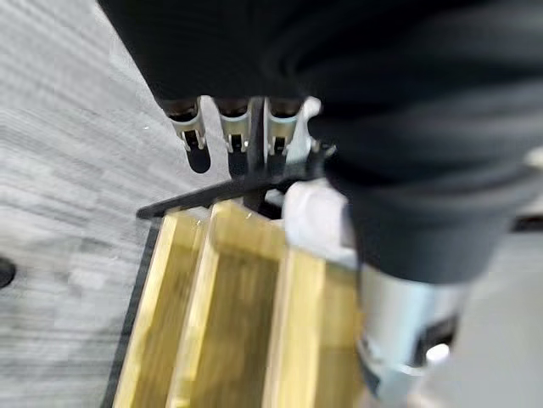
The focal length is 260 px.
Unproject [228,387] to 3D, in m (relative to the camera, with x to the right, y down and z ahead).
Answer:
(-0.082, 0.273, 0.434)

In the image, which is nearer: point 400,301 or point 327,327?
point 400,301

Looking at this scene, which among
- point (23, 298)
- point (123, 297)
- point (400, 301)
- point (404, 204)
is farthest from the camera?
point (123, 297)

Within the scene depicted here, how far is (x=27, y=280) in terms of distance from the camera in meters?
0.488

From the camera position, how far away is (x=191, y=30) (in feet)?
0.197

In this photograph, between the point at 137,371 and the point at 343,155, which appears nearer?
the point at 343,155

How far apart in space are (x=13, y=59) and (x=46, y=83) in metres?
0.063

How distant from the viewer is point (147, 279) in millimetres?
560

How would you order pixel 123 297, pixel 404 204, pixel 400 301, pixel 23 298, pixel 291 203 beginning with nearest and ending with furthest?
pixel 404 204
pixel 400 301
pixel 291 203
pixel 23 298
pixel 123 297

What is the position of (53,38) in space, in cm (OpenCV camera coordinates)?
(-47.4, -38.0, 54.7)

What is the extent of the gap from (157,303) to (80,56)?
0.566 metres

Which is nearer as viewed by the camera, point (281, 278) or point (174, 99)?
point (174, 99)

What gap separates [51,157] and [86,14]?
350 mm

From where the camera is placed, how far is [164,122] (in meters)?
0.710

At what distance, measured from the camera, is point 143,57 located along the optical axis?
0.228ft

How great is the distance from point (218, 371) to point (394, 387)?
14.88 inches

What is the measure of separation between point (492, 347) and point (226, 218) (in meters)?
0.423

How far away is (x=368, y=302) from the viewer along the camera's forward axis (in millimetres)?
111

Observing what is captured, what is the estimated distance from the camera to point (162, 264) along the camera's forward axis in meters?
0.572

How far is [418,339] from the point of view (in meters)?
0.115

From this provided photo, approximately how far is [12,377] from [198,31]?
0.684 meters

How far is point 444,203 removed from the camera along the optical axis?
0.206ft

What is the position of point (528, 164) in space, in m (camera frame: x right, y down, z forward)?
(0.057, -0.013, 0.060)
